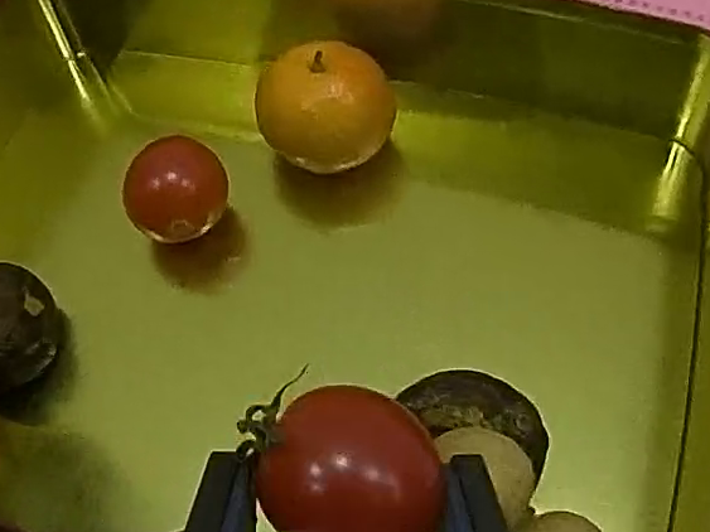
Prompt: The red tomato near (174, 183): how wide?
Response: 3.0 centimetres

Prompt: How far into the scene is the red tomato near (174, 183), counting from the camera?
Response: 21.3 centimetres

